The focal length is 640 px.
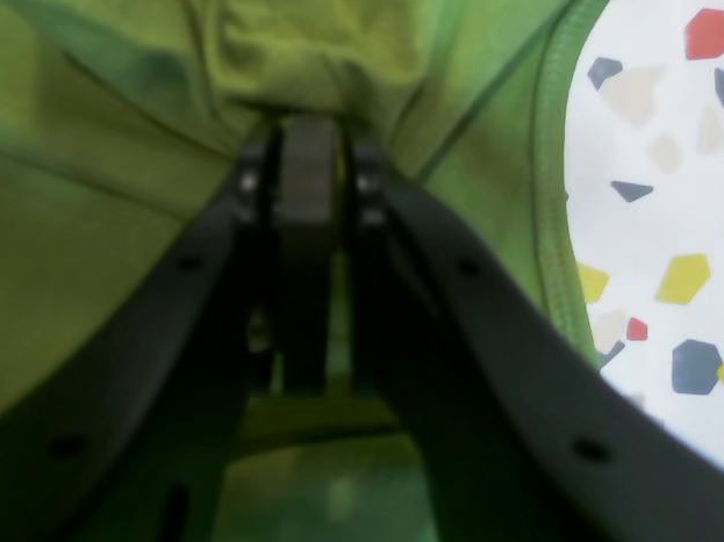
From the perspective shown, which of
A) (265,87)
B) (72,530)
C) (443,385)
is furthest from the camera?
(265,87)

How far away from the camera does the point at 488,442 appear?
0.068m

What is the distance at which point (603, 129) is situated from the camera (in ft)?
0.510

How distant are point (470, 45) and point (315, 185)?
0.057 metres

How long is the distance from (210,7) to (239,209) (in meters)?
0.058

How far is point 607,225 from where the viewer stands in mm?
159

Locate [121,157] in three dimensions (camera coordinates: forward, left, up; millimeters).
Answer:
(134, 52, 25)

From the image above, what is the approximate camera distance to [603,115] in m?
0.155

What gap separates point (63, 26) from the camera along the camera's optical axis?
11.9cm

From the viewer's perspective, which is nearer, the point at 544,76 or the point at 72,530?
the point at 72,530

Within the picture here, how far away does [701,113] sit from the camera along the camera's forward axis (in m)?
0.156

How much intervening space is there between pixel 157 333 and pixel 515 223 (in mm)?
94

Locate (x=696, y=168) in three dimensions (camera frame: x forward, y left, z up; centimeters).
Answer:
(15.8, -8.1, 2.5)

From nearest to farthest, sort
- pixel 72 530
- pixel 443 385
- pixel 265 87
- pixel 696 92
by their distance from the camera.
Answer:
pixel 72 530 → pixel 443 385 → pixel 265 87 → pixel 696 92

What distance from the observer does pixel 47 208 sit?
0.135m

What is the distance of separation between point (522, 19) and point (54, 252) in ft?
0.366

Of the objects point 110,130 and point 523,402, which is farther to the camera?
point 110,130

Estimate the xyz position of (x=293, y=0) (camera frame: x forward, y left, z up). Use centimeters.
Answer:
(12.6, 1.4, 5.6)

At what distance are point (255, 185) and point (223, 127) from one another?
4.0 cm

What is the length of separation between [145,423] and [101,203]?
8.8cm

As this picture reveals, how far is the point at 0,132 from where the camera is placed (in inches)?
5.03

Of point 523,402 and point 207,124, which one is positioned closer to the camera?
point 523,402

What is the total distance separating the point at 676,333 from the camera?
0.165m
